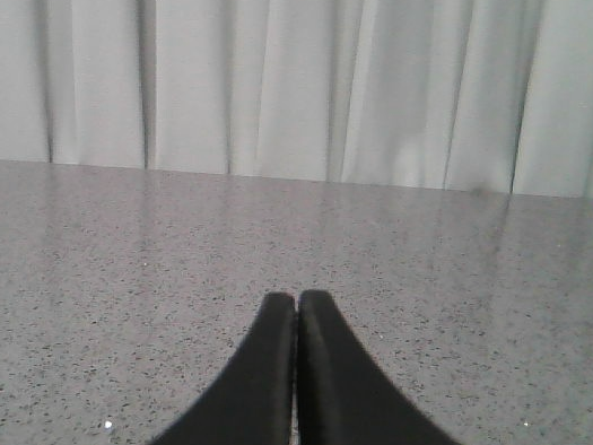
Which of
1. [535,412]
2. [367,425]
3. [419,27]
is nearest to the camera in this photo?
[367,425]

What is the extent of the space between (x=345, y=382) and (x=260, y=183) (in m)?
0.637

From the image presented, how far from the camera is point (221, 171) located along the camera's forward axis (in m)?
0.750

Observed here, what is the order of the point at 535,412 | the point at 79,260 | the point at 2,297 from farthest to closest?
the point at 79,260 > the point at 2,297 > the point at 535,412

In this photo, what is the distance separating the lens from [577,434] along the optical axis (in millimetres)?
309

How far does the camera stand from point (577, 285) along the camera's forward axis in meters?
0.494

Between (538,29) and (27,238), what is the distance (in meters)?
0.643

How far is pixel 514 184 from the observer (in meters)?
0.766

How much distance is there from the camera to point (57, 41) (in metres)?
0.709

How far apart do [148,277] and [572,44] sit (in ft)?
1.929

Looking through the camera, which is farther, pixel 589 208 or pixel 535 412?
pixel 589 208

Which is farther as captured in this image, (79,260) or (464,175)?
(464,175)

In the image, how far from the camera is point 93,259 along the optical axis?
0.463m

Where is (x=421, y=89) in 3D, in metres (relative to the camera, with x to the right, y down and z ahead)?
(0.165, -0.176, 0.738)

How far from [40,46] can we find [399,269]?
0.542m

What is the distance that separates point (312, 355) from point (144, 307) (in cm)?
32.4

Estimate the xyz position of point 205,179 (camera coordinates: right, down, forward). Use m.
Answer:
(-0.119, -0.056, 0.718)

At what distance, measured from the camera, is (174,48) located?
2.270ft

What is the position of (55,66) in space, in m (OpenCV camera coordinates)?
(-0.319, -0.207, 0.715)

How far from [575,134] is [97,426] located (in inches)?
26.82

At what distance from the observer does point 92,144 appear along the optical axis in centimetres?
72.6

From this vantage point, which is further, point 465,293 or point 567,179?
point 567,179

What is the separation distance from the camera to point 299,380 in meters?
0.096
